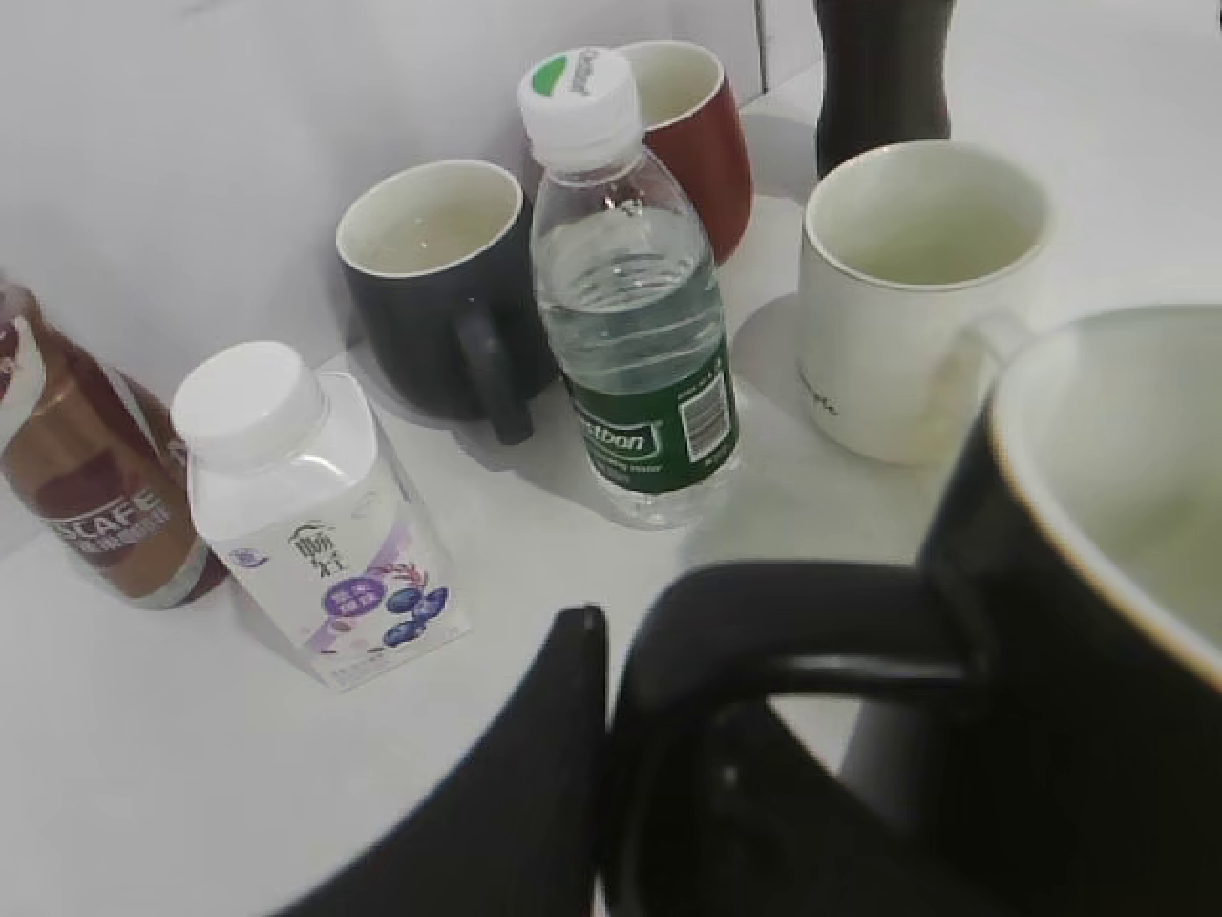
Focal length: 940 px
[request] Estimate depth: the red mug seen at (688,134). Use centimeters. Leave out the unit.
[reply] 40.9
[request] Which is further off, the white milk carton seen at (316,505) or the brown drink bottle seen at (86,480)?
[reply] brown drink bottle
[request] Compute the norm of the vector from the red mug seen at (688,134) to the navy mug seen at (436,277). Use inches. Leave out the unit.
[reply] 5.3
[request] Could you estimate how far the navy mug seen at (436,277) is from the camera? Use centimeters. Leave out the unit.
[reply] 35.3
